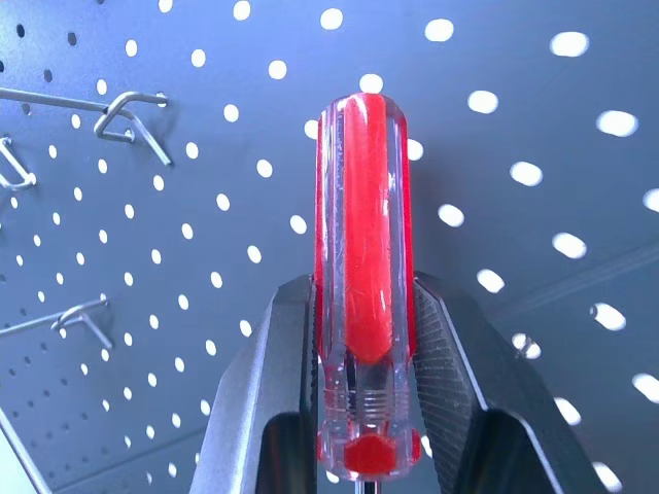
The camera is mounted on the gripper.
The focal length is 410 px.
the surface at (546, 359) range from camera = 12.0 cm
point-to-point distance the surface at (10, 33)–the surface at (275, 355) = 23.2 cm
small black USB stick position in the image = no small black USB stick in this image
